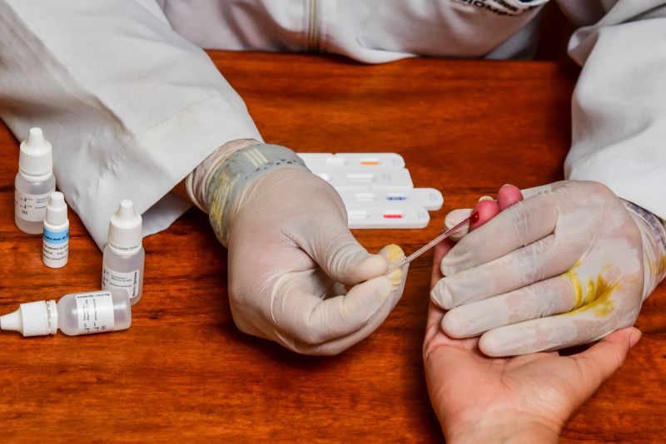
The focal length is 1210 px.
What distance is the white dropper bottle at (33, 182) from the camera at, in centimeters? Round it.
79 cm
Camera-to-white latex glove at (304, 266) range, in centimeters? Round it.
73 cm
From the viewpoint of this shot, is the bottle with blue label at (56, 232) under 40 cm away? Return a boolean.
false
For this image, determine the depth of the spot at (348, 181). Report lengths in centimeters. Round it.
88 cm
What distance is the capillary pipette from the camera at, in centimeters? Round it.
76 cm
